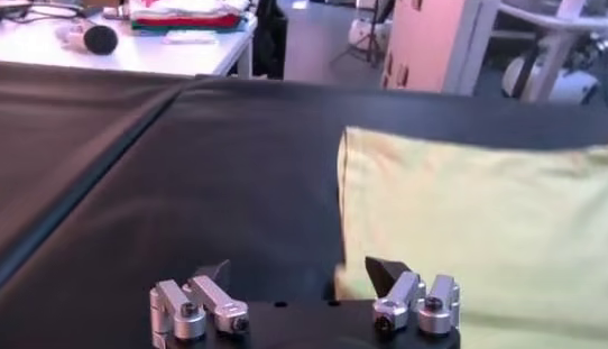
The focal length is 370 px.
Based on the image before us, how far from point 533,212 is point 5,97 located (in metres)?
0.72

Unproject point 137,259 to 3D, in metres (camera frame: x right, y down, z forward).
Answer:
(-0.139, 0.071, 0.299)

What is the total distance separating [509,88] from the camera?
283.1 cm

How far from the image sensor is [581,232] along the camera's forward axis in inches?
14.33

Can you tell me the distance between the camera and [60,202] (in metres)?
0.34

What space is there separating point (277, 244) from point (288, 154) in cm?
15.6

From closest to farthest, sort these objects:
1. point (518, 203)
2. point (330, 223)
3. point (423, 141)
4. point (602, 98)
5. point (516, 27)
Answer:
1. point (330, 223)
2. point (518, 203)
3. point (423, 141)
4. point (602, 98)
5. point (516, 27)

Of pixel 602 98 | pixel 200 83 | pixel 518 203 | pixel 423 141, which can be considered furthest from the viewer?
pixel 602 98

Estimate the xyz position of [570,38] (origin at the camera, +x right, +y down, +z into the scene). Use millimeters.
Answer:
(984, -501, 1411)

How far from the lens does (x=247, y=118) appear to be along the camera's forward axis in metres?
0.53

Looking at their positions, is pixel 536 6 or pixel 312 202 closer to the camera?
pixel 312 202

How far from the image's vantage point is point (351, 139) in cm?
48.9

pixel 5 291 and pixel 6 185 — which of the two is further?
pixel 6 185

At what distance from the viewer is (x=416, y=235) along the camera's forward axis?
1.143 ft

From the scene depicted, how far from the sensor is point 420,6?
4.761 feet

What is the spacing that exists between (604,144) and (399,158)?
313 millimetres

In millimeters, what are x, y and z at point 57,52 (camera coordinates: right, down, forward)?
(-519, -257, 749)

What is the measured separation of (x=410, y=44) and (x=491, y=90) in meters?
1.83

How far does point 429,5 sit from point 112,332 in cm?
146.4

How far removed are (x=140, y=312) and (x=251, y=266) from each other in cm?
9.1

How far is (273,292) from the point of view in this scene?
285 mm

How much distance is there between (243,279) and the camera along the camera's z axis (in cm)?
29.1

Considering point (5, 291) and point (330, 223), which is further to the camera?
point (330, 223)
